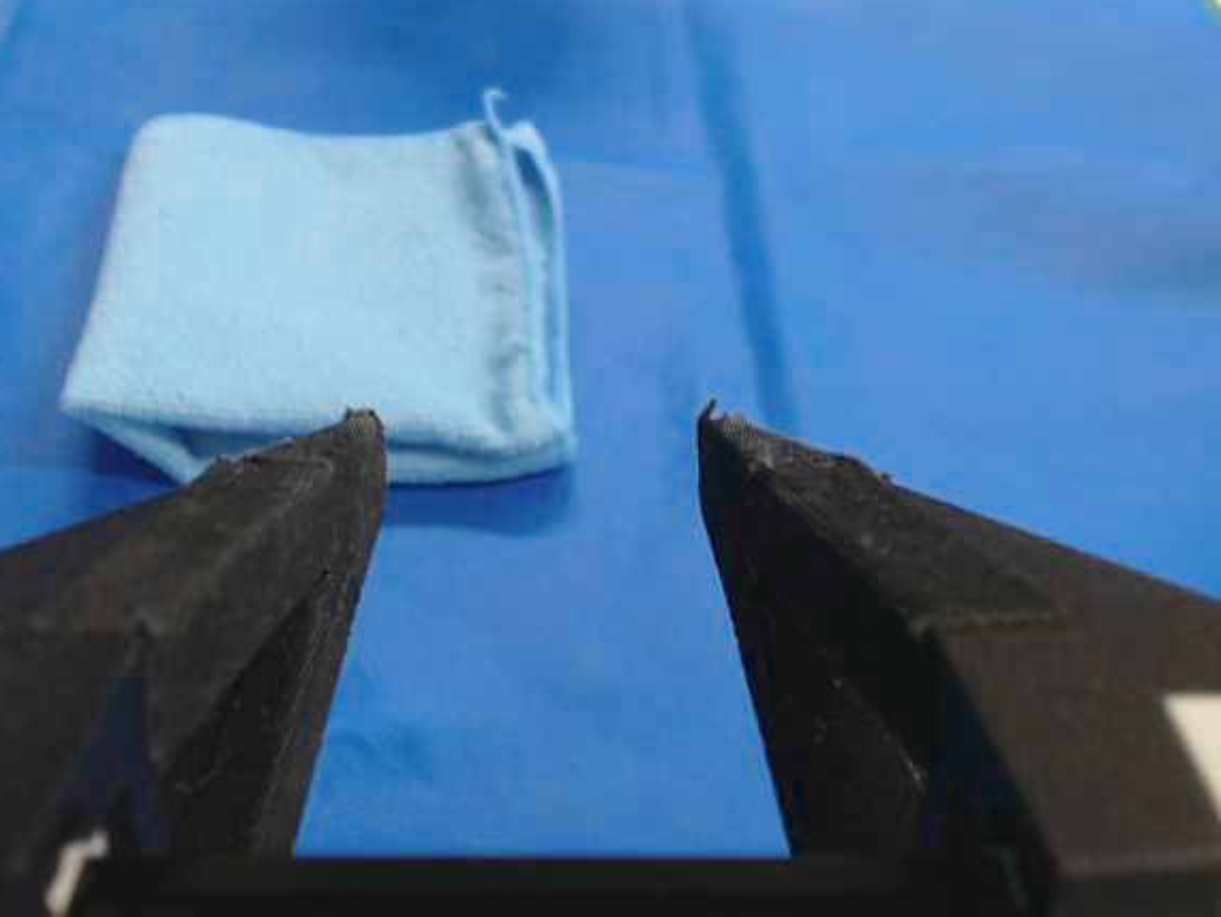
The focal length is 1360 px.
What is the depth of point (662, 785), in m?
0.334
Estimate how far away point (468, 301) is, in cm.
42.5
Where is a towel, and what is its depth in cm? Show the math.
Location: (294, 279)
Edges: (92, 305), (565, 281)
Size in pixels = sqrt((565 - 92)**2 + (305 - 281)**2) = 474 px
True size ~ 14.7 cm
Depth = focal length * true size / size in pixels = 1360 * 14.7 / 474 = 42.2 cm
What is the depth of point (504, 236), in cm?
44.1
